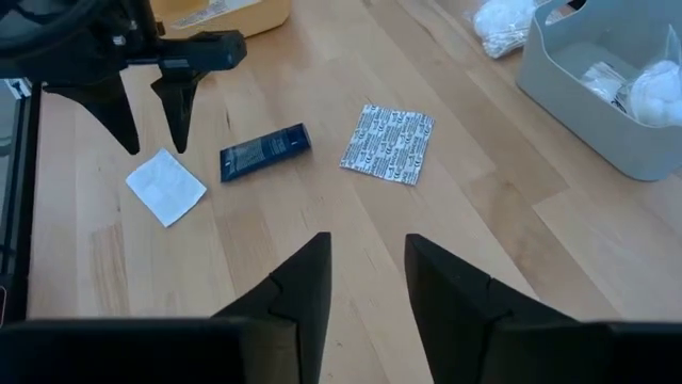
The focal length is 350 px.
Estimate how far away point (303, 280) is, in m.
0.07
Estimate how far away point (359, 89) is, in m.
0.42
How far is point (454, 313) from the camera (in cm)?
7.1
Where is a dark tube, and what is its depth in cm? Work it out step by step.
Position in the image: (264, 153)
Endpoints: (220, 167), (307, 134)
Span in the image = √((307 - 220)² + (167 - 134)²) = 93 px
True span ≈ 10.1 cm
Depth = focal length × true span / span in the image = 350 × 10.1 / 93 = 38.0 cm
